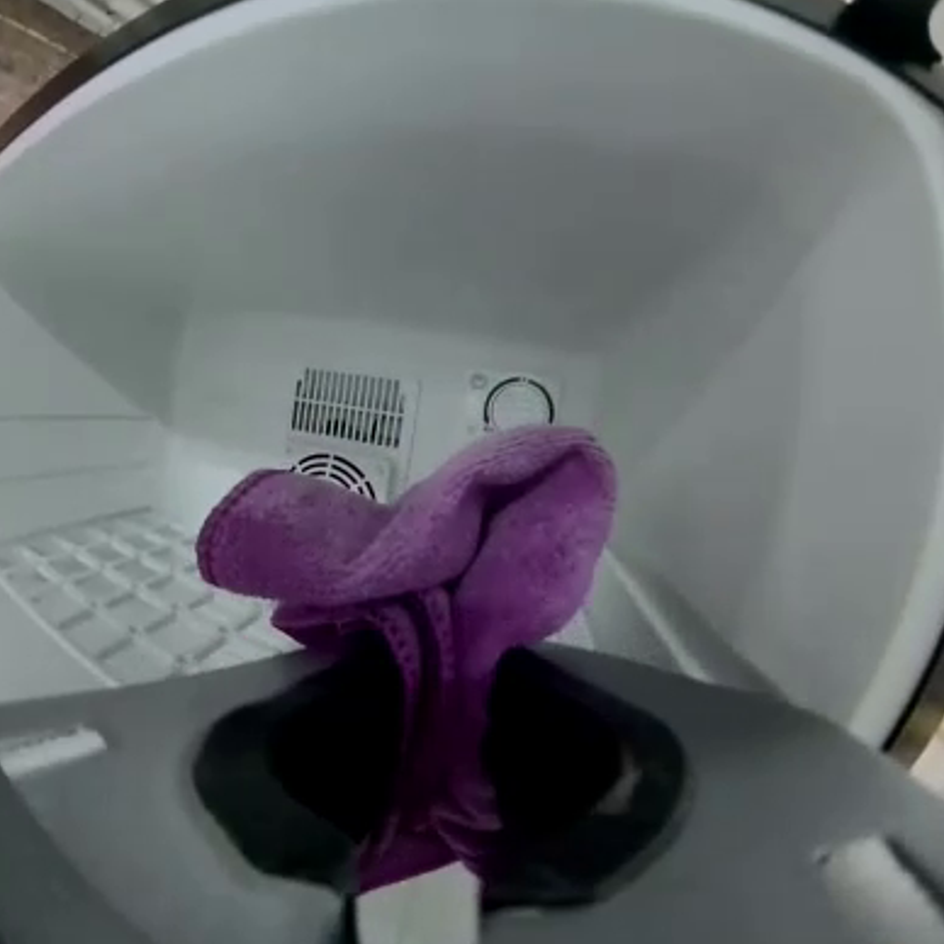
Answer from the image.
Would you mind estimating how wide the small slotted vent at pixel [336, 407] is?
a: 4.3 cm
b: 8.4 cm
a
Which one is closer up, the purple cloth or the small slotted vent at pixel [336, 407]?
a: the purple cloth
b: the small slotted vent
a
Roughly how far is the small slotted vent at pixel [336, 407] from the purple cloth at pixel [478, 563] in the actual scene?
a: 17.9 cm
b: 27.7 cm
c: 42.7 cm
a
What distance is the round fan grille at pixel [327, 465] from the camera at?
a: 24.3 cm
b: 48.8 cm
a
